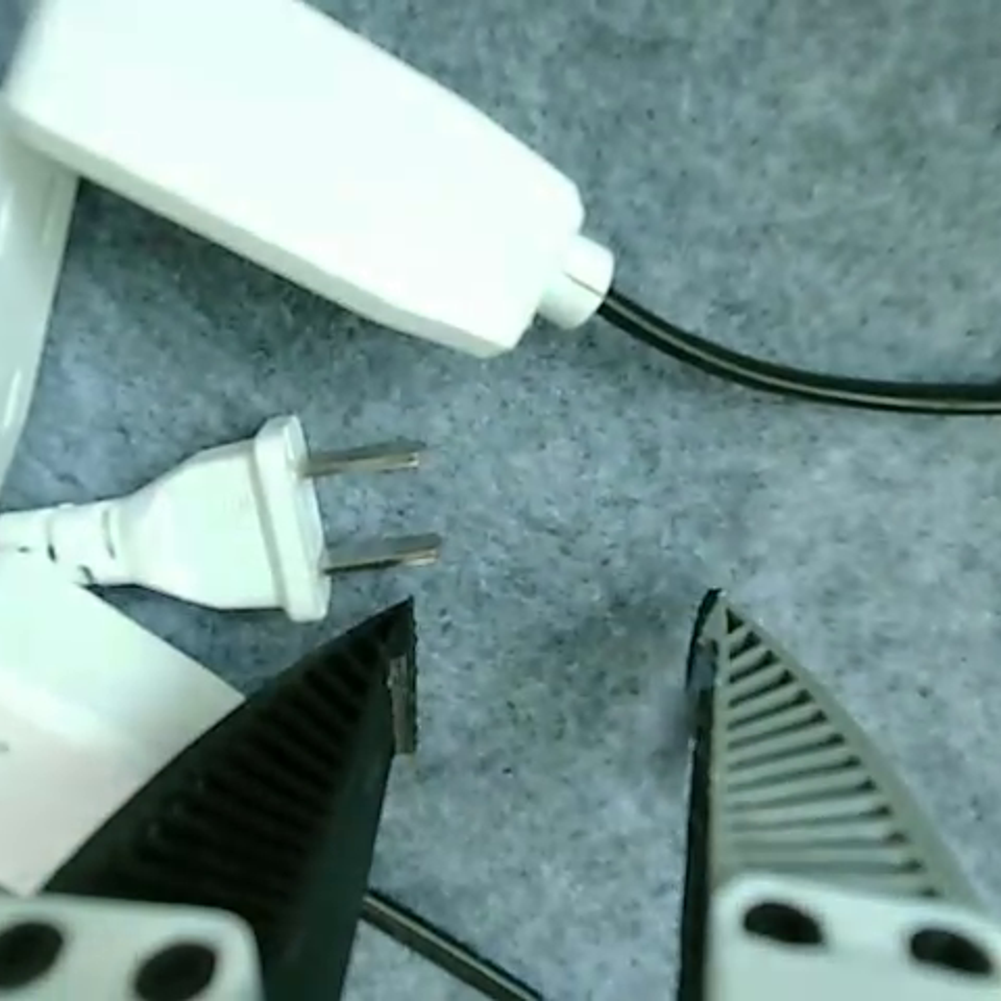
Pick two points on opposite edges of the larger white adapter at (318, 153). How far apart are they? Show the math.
Real size ≈ 2.4 cm
Edges: (262, 266), (373, 44)
Size in pixels = √((373 − 262)² + (266 − 44)²) = 248 px
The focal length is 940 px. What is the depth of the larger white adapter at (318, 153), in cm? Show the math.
Distance = focal length × real size ÷ size in pixels = 940 × 2.4 ÷ 248 = 9.1 cm
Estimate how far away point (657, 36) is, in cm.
12.0
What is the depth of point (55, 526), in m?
0.124
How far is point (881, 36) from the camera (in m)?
0.122
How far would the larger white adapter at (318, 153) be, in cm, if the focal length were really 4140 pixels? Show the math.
Distance = focal length × real size ÷ size in pixels = 4140 × 2.4 ÷ 248 = 40.1 cm
